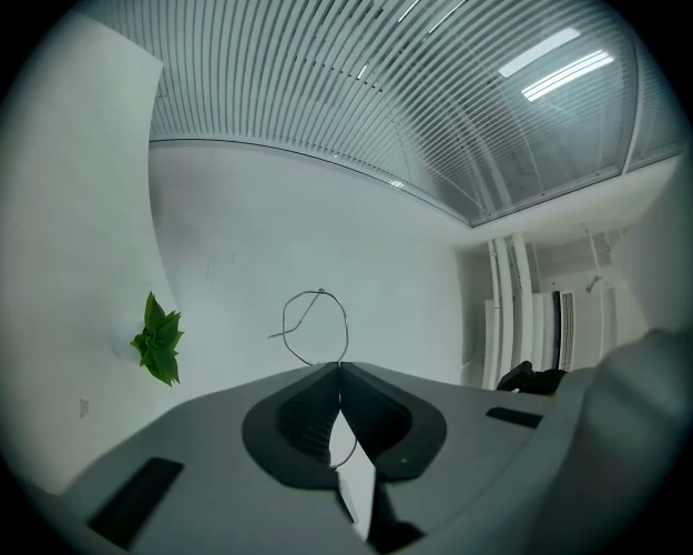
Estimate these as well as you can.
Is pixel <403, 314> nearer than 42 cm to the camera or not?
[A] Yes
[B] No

B

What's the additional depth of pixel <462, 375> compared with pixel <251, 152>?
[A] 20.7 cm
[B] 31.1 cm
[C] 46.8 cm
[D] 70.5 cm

D

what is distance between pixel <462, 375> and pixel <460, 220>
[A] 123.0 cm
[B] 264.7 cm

A

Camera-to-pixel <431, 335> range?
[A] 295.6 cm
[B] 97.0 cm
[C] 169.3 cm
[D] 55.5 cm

B

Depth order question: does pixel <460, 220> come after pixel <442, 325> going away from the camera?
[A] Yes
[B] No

B

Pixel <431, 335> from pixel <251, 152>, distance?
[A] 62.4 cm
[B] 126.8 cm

B

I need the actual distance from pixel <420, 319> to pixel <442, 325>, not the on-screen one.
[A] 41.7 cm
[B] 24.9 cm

B

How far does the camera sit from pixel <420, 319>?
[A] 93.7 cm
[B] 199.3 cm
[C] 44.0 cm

A

